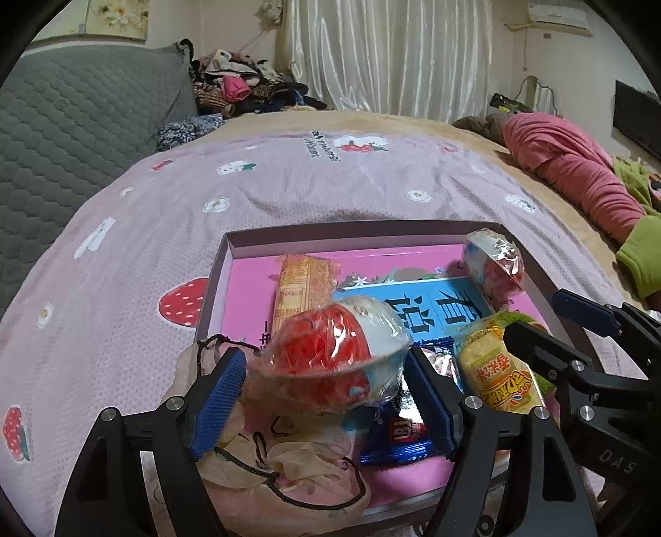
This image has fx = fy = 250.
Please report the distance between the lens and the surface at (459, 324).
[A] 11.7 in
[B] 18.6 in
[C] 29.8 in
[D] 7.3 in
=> D
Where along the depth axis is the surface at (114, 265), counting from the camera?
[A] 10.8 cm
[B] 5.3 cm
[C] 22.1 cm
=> C
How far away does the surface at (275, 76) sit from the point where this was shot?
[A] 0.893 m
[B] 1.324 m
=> B
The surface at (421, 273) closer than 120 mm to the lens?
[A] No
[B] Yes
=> A
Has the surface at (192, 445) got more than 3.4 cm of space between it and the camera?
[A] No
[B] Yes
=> B
